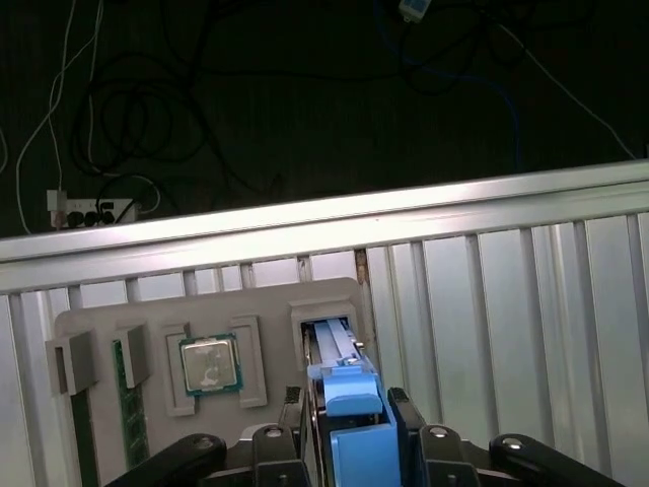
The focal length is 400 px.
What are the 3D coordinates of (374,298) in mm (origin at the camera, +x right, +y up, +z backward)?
(35, -35, -282)

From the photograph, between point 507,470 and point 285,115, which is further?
point 285,115

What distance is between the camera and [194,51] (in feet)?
3.582

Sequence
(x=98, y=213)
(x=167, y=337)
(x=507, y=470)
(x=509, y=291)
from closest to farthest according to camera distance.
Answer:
(x=507, y=470) → (x=167, y=337) → (x=509, y=291) → (x=98, y=213)

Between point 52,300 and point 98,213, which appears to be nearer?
point 52,300

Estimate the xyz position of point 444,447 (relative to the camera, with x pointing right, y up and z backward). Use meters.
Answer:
(0.030, -0.050, -0.100)

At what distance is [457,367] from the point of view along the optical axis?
0.285m

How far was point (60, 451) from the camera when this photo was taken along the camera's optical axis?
10.83 inches

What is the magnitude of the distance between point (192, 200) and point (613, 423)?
3.365 ft

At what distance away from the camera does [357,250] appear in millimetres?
283

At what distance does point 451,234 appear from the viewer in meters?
0.283

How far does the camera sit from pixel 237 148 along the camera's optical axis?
1101mm

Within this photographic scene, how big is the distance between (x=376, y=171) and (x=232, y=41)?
0.535m

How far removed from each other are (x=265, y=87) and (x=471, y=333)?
996 millimetres

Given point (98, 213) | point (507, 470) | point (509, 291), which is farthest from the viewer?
point (98, 213)

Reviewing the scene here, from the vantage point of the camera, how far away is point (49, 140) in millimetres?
1091

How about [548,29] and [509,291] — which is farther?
[548,29]

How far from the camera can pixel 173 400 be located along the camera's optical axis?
26.1 centimetres

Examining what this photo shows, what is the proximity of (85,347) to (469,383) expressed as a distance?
0.262m

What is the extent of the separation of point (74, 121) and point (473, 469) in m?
1.298

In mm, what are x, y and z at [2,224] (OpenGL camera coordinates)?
(-886, 67, -1090)

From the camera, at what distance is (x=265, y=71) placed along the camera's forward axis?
3.608 ft

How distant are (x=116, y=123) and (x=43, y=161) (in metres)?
0.228
